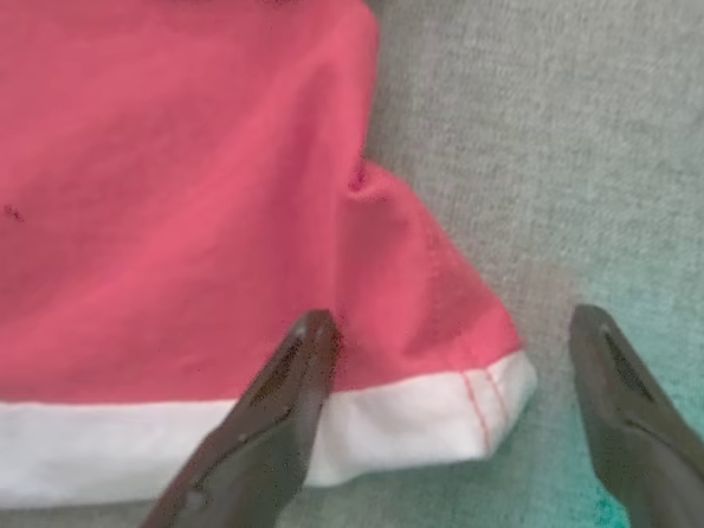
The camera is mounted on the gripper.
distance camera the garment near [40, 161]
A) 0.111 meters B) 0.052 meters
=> A)
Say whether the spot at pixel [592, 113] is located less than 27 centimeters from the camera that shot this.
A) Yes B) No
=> A)
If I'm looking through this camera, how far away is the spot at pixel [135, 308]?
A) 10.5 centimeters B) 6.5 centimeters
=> A)
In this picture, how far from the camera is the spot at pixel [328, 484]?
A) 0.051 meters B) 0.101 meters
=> B)
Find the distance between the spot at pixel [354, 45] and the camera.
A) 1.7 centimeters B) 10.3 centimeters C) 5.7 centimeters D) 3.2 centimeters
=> B)
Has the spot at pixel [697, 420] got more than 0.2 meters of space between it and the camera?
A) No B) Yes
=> A)
